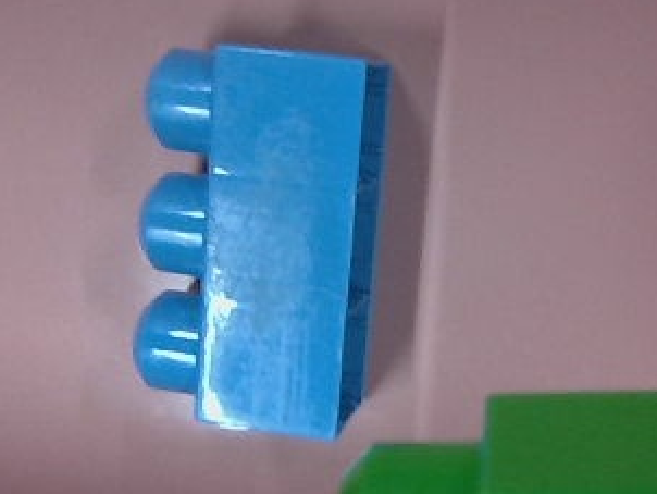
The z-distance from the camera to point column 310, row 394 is 25.9 cm.
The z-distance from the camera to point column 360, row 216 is 25.8 cm.
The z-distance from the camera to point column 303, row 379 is 25.9 cm.
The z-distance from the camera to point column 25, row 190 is 31.1 cm.
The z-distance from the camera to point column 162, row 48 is 29.2 cm.
